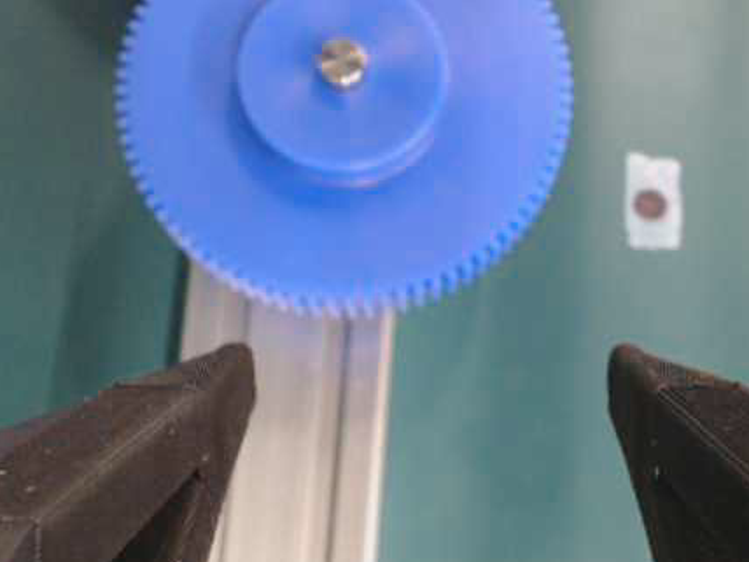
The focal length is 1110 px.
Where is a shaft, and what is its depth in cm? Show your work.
Pixel: (342, 60)
Opposite edges: (321, 63), (366, 63)
Size in pixels = 366 - 321 = 45 px
Real size ≈ 1.2 cm
Depth = focal length × real size / size in pixels = 1110 × 1.2 / 45 = 29.6 cm
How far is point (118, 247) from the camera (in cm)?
35.8
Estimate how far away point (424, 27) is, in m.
0.296
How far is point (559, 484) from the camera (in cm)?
34.4
